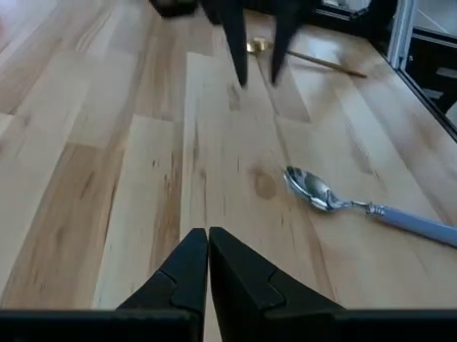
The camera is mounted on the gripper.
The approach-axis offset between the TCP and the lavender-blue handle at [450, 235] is 127 millimetres.
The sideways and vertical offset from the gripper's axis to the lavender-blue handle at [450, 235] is 197 millimetres right and 66 millimetres down.
